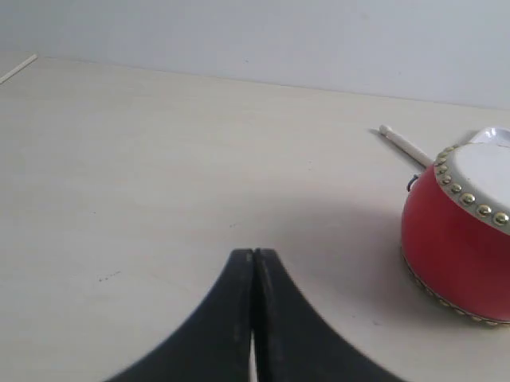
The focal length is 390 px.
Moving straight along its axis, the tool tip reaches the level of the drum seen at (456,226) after 6.1 inches.
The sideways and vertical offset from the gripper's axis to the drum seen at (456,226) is 5.7 inches right and 2.6 inches down.
